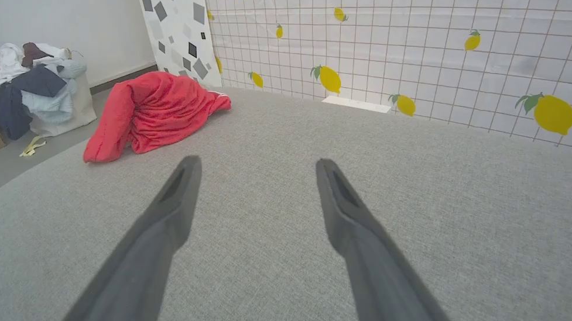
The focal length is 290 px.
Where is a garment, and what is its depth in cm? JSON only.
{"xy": [160, 106], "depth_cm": 40.0}
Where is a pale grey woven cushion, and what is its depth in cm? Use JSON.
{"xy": [496, 207], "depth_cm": 24.3}
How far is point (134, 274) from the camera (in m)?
0.068
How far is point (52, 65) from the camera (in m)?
1.273
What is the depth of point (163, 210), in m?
0.086
